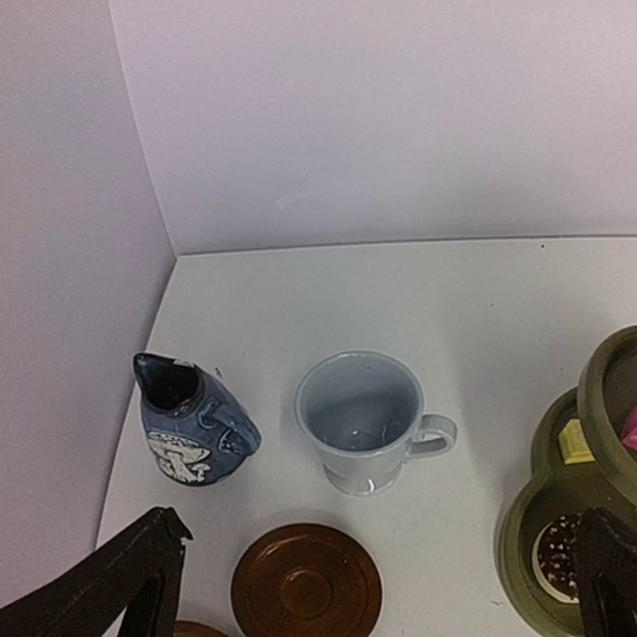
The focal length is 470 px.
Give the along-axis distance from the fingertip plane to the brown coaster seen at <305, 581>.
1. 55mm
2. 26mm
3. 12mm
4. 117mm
4.
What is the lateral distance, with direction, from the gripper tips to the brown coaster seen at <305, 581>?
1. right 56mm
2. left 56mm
2.
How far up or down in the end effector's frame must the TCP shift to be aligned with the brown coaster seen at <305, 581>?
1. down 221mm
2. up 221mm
1.
